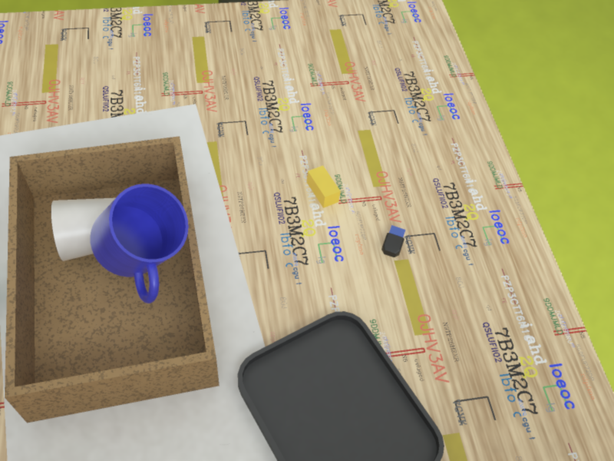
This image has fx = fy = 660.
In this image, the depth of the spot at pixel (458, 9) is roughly 96.3 inches.
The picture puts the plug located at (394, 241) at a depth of 32.4 inches.
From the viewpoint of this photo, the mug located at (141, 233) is 29.4 inches away.
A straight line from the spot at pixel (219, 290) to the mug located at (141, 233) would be 4.5 inches long.
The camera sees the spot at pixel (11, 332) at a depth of 25.8 inches.
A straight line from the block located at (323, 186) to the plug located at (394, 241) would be 4.6 inches long.
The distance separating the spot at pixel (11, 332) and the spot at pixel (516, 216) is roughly 24.7 inches.
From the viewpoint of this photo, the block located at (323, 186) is 33.6 inches away.
